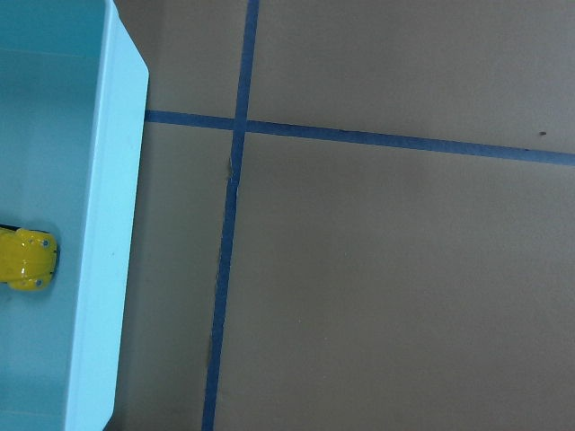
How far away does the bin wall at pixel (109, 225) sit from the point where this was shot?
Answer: 0.290 m
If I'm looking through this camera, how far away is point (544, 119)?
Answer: 0.357 m
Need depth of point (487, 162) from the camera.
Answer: 0.356 m
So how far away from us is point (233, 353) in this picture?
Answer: 0.350 m
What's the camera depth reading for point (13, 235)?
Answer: 0.330 m
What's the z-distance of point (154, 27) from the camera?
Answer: 0.356 m
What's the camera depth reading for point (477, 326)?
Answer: 0.352 m
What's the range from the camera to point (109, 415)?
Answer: 0.334 m
